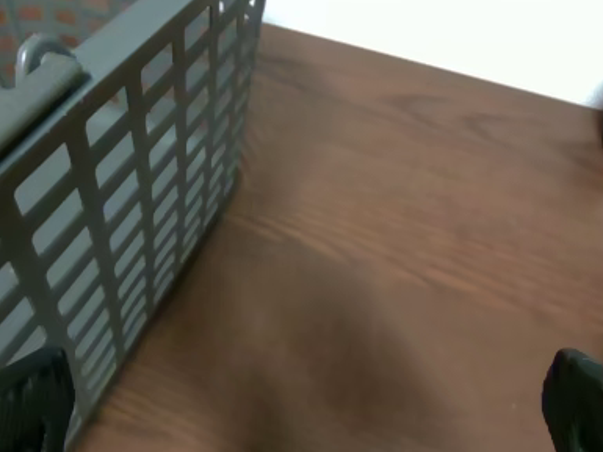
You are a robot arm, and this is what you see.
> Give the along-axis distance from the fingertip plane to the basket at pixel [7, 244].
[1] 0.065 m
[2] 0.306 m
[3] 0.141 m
1
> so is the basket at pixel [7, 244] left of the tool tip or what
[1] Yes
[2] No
1
